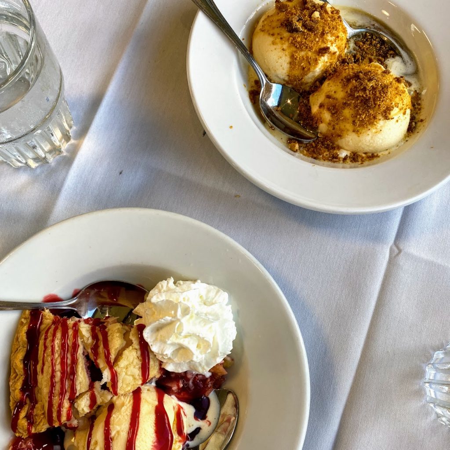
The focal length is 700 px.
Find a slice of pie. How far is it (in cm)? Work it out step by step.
Position in the image: (73, 368)
Edges: (11, 391), (146, 342)
Apparent size = √((146 - 11)² + (391 - 342)²) = 144 px
Real size ≈ 10.5 cm
Depth = focal length · real size / apparent size = 700 · 10.5 / 144 = 51.0 cm
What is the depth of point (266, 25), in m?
0.59
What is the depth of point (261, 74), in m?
0.59
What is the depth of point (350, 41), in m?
0.61
